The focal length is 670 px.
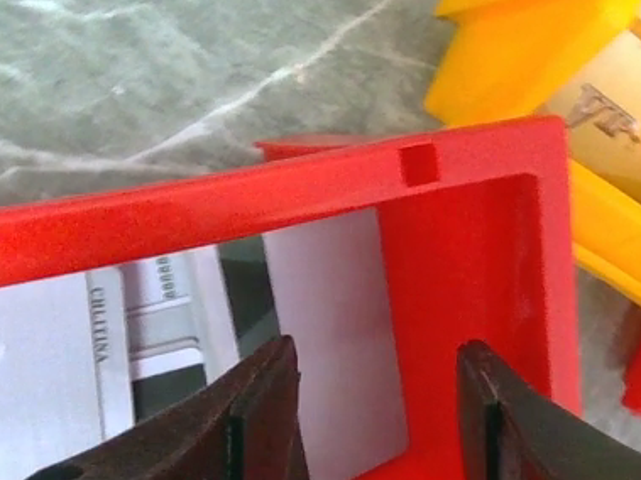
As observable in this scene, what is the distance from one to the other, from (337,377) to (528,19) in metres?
0.109

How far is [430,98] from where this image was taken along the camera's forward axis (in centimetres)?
19.9

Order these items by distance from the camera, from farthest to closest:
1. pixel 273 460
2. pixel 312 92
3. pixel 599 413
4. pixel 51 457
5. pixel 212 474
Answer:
pixel 599 413 > pixel 312 92 > pixel 51 457 > pixel 273 460 > pixel 212 474

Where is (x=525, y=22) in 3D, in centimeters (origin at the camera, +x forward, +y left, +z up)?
(15.6, -4.9, 5.2)

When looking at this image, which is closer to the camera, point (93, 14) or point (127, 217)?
point (127, 217)

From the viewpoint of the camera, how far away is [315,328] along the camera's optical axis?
18.8 centimetres

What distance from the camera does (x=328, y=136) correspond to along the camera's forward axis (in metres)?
0.185

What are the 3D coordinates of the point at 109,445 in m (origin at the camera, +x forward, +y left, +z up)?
(0.094, 0.029, -0.028)

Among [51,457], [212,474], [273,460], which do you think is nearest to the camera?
[212,474]

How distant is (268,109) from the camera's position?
0.607 ft

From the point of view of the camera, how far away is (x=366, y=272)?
19.3 centimetres

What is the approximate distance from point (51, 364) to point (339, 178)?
0.297ft

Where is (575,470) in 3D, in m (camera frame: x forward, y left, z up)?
(0.069, -0.028, -0.025)

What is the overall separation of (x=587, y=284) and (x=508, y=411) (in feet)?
0.537

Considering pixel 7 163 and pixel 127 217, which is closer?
pixel 127 217

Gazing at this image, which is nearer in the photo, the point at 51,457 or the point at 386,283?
the point at 51,457

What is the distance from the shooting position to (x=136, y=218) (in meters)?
0.099

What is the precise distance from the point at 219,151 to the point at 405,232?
5.4 centimetres

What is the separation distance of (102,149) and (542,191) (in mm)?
106

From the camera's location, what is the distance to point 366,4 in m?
0.192

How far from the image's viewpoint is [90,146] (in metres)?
0.169

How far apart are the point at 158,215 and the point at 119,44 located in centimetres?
8.5

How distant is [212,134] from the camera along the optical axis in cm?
18.0
